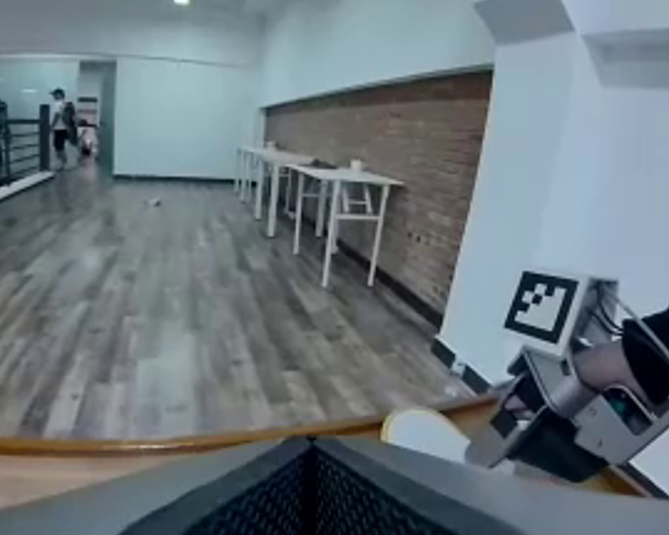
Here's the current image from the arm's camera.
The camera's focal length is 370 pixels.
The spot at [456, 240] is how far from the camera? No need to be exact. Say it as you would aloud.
two hundred three centimetres
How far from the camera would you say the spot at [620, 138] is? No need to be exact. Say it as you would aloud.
one hundred sixteen centimetres
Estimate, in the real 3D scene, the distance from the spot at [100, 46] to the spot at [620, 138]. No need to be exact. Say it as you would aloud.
five hundred seventy-nine centimetres
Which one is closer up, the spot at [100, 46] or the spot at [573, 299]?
the spot at [573, 299]
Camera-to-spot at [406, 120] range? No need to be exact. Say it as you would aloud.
two hundred thirty-nine centimetres
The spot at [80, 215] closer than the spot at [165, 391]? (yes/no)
no
